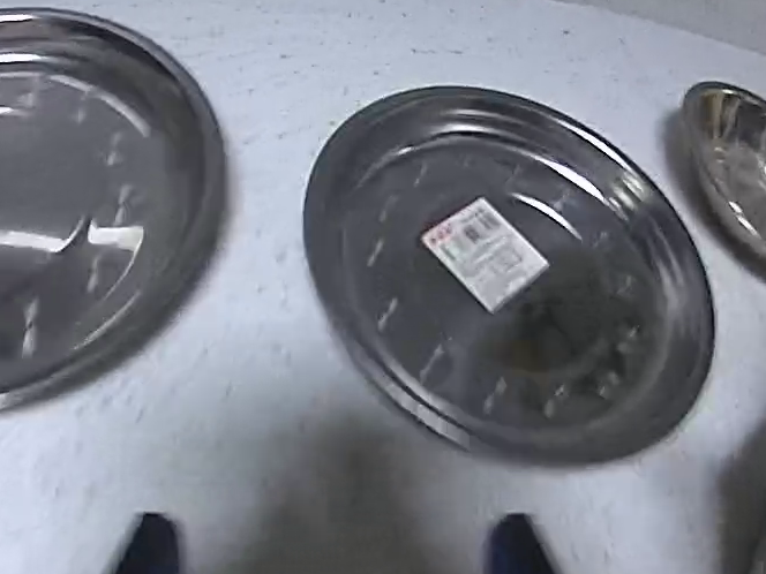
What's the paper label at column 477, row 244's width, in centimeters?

About 3.8 cm.

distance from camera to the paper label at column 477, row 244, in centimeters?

Around 26.4 cm.

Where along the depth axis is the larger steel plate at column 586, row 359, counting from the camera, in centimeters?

I'd estimate 24.8 cm.

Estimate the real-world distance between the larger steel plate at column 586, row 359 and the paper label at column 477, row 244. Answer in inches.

Best guess: 2.3 in.

